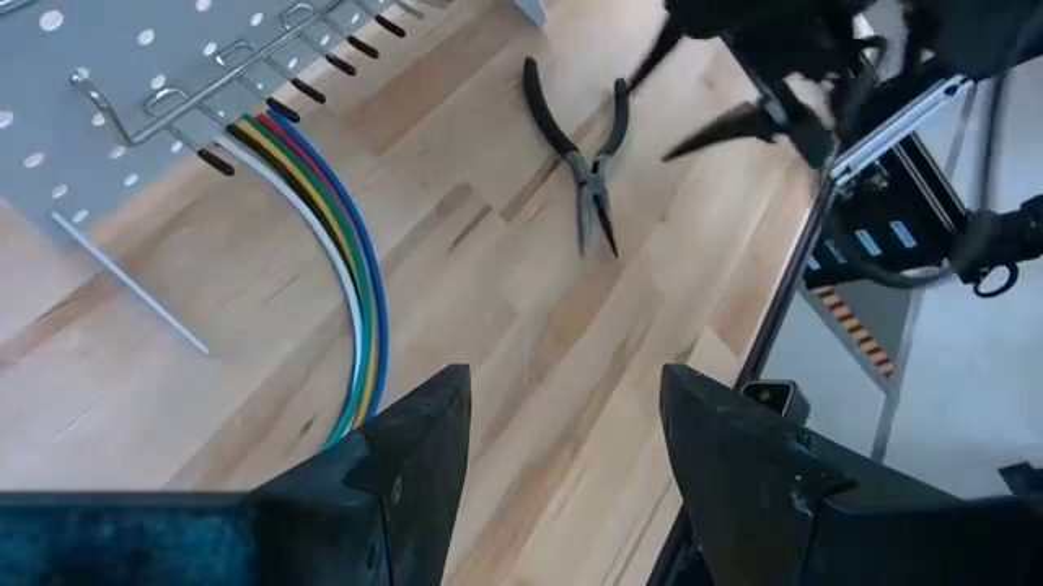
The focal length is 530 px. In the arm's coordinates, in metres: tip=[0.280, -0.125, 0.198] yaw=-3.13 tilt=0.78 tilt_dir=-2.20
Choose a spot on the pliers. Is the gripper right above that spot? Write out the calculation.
Pliers: at (589, 173)
Spot straight below the gripper: (350, 416)
Offset right in the picture ≈ 0.154 m
Offset up in the picture ≈ 0.177 m
Picture right, in the arm's axes = (cos(yaw), sin(yaw)) = (cos(-3.13), sin(-3.13)) = (-1.000, -0.012)
Picture up, in the arm's axes = (-sin(yaw), cos(yaw)) = (0.012, -1.000)
Move = offset right × picture right + offset up × picture up = 0.154 × (-1.000, -0.012) + 0.177 × (0.012, -1.000) = (-0.152, -0.179) m
Target = tip + move = (0.280, -0.125) + (-0.152, -0.179) = (0.128, -0.304) m
Length of the move = √((-0.152)² + (-0.179)²) = 0.235 m
Lined up (within 0.02 m)? 0.235 ≥ 0.02, so no
